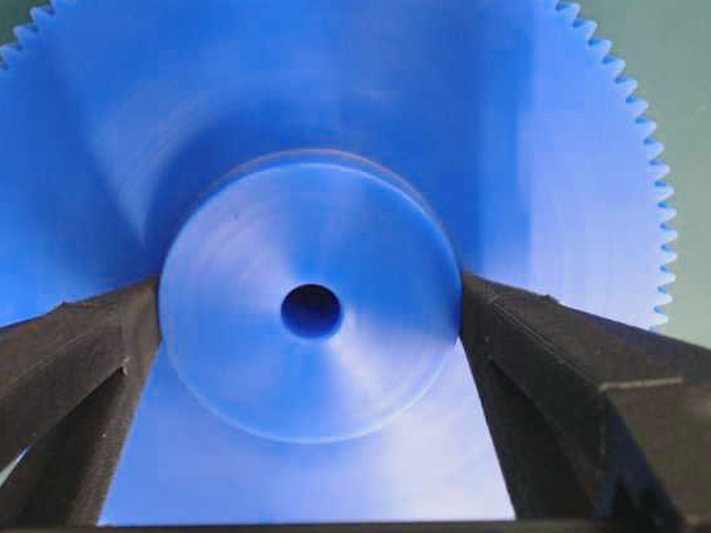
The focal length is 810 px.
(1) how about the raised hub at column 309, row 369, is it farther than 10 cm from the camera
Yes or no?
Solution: Yes.
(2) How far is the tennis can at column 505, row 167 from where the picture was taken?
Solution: I can't see the tennis can here.
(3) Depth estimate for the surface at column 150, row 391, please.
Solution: It's about 17.7 cm away.
